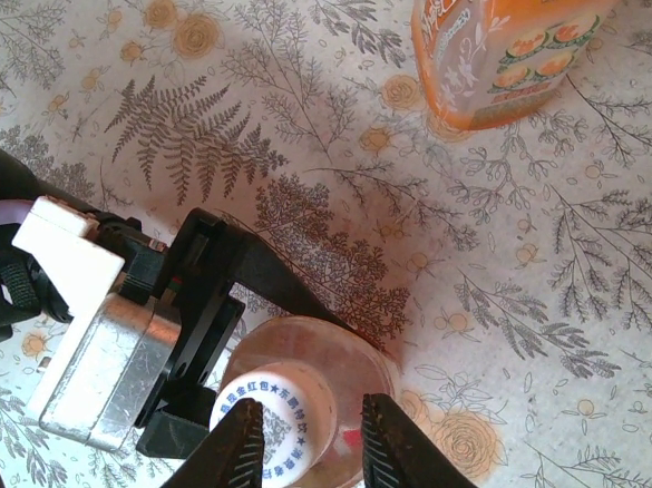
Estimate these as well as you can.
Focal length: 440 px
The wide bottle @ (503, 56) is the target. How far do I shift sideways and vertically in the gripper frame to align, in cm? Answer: Right 8.9 cm and up 7.1 cm.
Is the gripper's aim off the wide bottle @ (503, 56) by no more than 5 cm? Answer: No.
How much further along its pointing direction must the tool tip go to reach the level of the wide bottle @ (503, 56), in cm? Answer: 15.1 cm.
